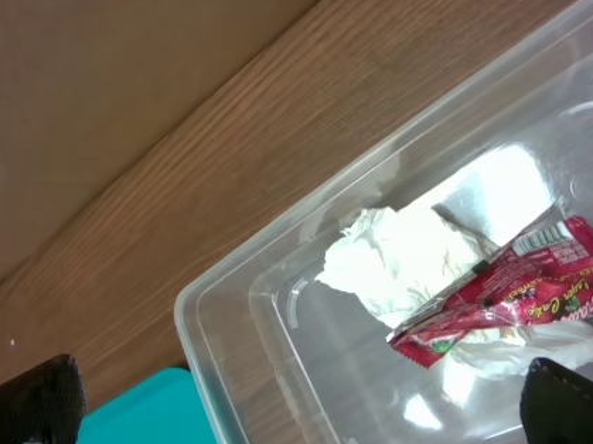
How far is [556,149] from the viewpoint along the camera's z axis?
28.8cm

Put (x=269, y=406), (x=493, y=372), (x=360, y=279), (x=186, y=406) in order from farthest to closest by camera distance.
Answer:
(x=186, y=406)
(x=269, y=406)
(x=360, y=279)
(x=493, y=372)

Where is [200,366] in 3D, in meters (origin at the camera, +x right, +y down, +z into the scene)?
(-0.063, 0.095, 0.302)

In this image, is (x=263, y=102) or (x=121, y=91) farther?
(x=263, y=102)

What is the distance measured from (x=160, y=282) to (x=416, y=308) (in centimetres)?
26.5

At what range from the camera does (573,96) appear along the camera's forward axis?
283mm

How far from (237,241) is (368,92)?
0.170 meters

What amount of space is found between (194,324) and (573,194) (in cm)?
25.6

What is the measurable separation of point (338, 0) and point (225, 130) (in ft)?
0.490

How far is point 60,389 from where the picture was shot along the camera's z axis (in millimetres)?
88

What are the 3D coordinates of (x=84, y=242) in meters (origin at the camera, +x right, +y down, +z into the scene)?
(-0.238, 0.023, 0.516)

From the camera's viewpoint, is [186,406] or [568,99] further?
[186,406]

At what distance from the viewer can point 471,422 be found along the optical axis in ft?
1.004

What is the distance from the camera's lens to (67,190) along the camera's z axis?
0.472 metres

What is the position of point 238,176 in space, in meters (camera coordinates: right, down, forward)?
(-0.052, -0.042, 0.415)

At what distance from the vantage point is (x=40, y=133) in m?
0.382

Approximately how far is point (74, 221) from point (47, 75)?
0.770 ft

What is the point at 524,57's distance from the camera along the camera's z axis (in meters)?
0.218

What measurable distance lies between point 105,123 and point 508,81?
1.079ft

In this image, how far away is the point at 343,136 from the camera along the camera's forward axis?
365 mm

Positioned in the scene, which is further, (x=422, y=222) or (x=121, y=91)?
(x=121, y=91)

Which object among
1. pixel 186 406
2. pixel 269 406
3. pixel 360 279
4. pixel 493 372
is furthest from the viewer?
pixel 186 406

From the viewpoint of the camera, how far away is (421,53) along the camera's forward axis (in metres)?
0.338
